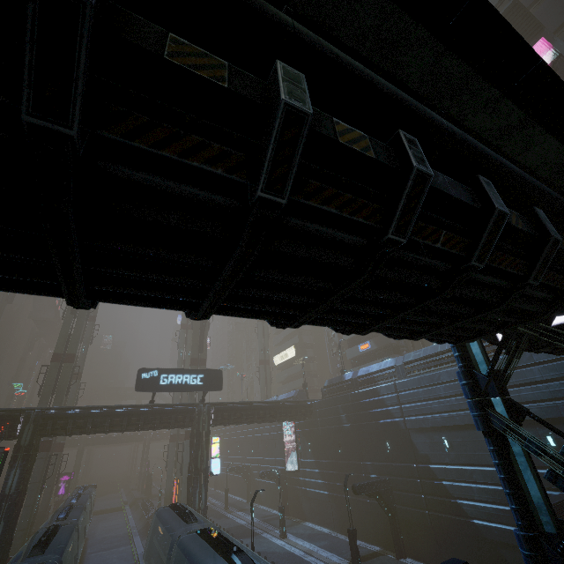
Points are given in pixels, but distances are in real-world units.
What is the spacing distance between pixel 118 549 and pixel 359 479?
28.9 metres

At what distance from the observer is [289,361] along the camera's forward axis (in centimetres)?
6388

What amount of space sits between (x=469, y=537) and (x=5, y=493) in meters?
31.6

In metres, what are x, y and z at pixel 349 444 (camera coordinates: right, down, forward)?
(6.68, 16.12, 27.95)

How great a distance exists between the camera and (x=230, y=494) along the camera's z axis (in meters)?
51.2

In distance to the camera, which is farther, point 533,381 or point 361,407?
point 361,407

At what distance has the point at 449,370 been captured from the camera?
20266 millimetres

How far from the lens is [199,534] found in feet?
42.2

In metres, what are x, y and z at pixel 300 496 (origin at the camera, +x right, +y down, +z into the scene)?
(2.25, 25.44, 33.44)

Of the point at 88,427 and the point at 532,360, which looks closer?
the point at 532,360

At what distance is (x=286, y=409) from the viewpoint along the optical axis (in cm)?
3250

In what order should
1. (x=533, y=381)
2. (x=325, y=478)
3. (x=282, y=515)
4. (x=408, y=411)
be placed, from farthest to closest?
(x=325, y=478), (x=282, y=515), (x=408, y=411), (x=533, y=381)

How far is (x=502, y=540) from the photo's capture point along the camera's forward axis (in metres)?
16.1

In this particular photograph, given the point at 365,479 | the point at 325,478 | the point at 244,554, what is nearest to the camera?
the point at 244,554

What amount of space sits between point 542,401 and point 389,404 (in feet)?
35.6

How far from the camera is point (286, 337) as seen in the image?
6769 centimetres

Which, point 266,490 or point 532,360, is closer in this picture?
point 532,360

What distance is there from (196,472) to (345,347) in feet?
98.7

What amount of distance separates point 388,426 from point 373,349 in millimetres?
16131

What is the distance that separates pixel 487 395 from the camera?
21.4ft

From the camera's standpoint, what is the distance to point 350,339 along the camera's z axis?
146ft

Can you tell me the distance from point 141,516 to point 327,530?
3172 centimetres

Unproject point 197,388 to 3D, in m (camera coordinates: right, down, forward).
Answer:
(-7.95, 10.03, 26.64)
